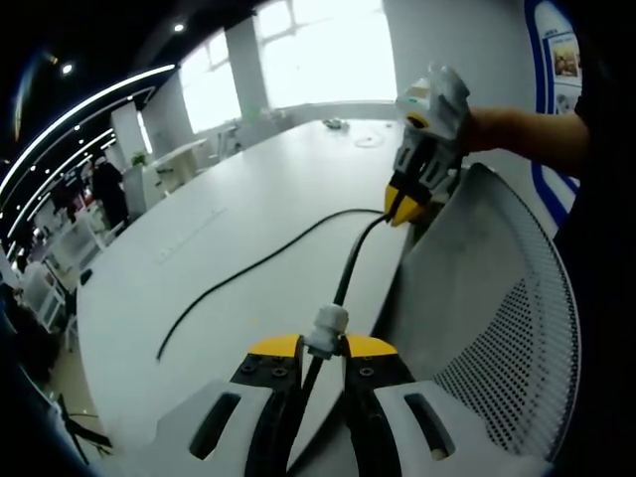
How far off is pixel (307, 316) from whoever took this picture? Approx. 32.3 centimeters
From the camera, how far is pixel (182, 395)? Approx. 21.3 centimeters
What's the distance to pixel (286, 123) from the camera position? Approx. 244.8 centimeters
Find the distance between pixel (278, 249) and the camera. Approx. 45.7 centimeters
